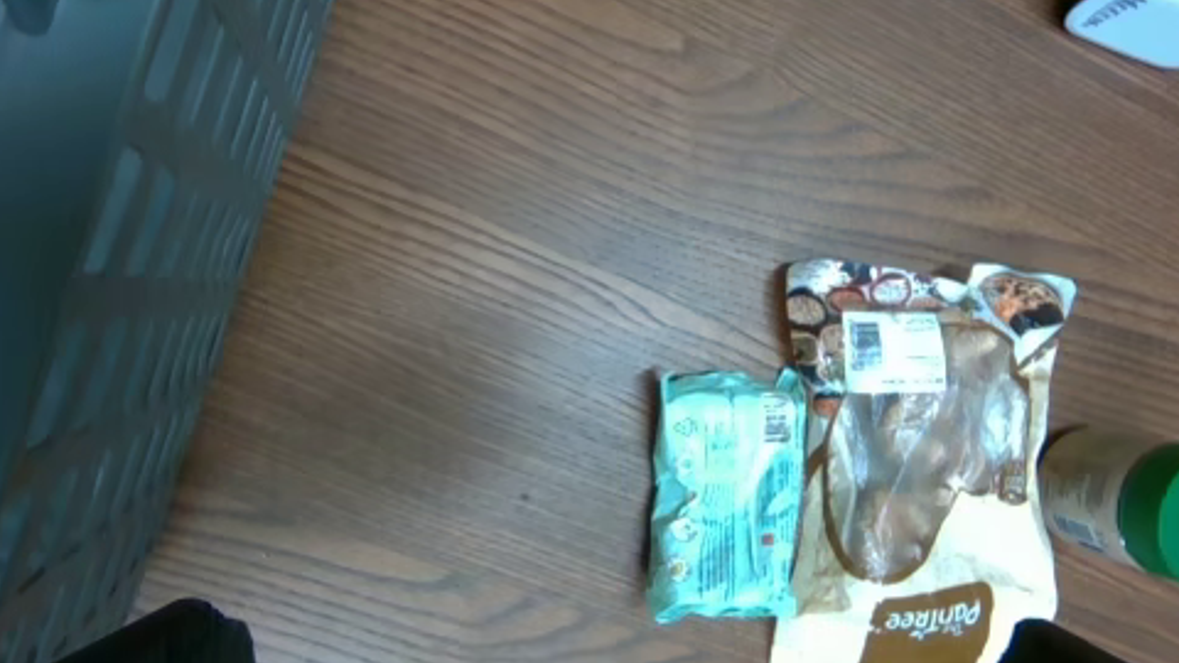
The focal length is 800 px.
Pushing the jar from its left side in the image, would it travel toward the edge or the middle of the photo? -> the edge
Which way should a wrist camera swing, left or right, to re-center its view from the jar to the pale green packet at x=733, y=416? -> left
